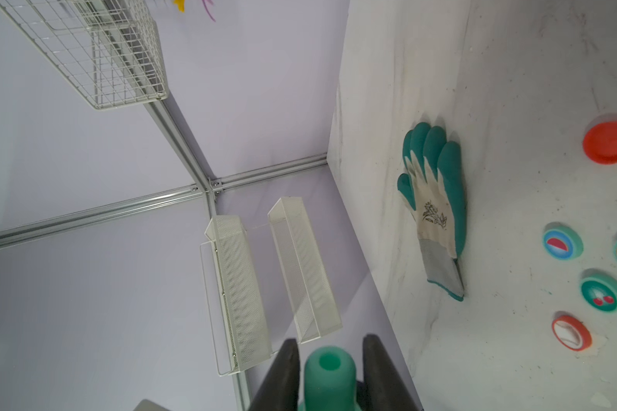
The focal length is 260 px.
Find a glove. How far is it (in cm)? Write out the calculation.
Pixel: (430, 184)
Endpoints: (424, 122), (440, 286)
Apparent size = √((440 - 424)² + (286 - 122)²) = 165 px
Actual size ≈ 22.6 cm
Depth = focal length · actual size / apparent size = 260 · 22.6 / 165 = 35.6 cm
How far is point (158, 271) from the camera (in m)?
0.711
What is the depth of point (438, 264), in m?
0.387
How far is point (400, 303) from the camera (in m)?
0.583
